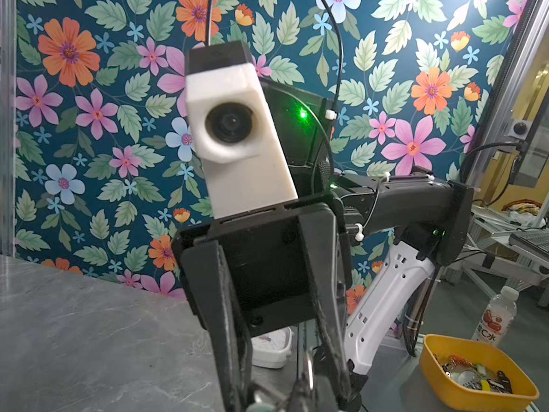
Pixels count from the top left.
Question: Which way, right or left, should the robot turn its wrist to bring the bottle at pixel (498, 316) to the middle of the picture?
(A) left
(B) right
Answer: B

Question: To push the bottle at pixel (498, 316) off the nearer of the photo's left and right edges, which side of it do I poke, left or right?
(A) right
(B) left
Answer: B

